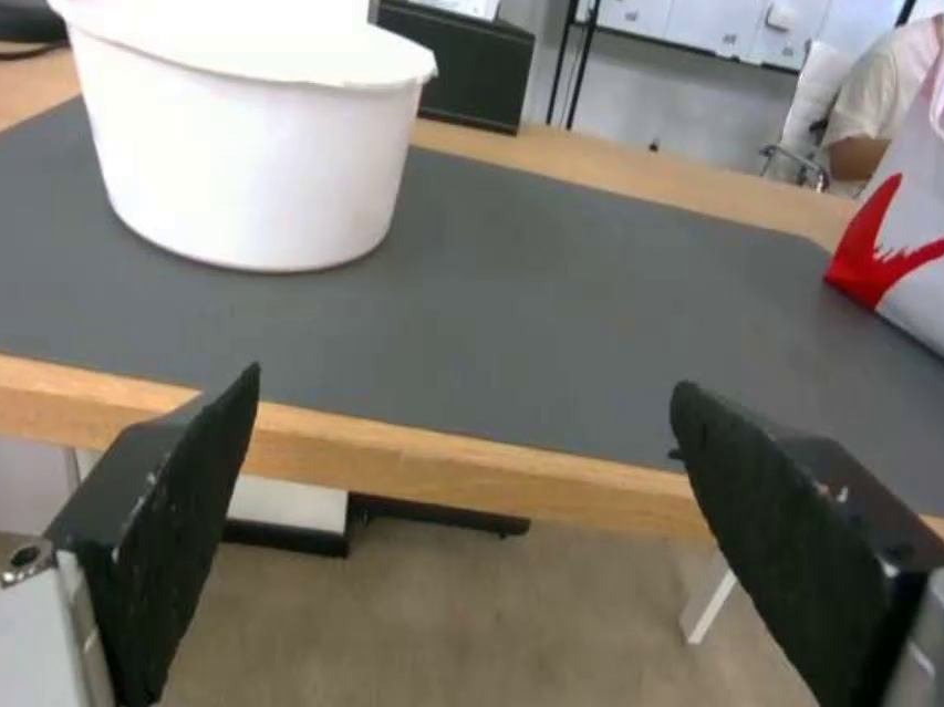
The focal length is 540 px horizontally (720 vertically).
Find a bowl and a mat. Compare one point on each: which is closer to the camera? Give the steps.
Bowl: at (246, 166), depth: about 28.2 cm
Mat: at (511, 299), depth: about 36.9 cm
Comparison: 28.2 < 36.9
Answer: bowl
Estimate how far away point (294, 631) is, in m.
1.054
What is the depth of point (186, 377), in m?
0.248
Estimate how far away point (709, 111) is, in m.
2.950
